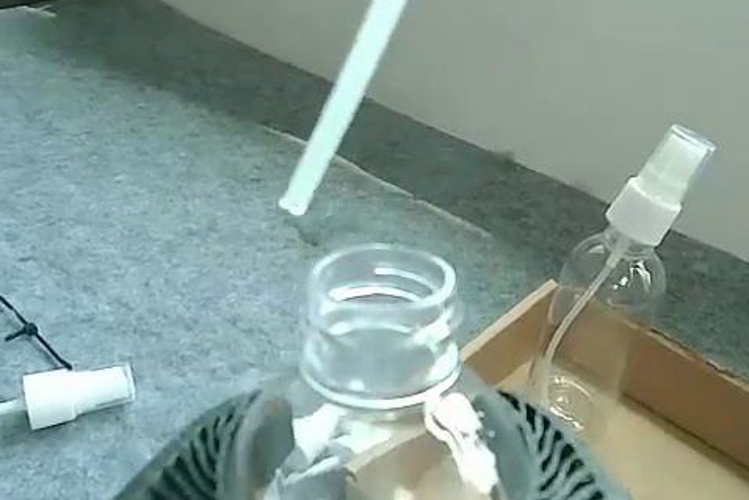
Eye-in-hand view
**Which way should the camera turn, right or left, for the cap located at (644, 210) to still be visible after whatever is at the centre of the current view has left the frame?**
right

**Which side of the image centre has room free of the bottle located at (613, 279), left or right?**
left

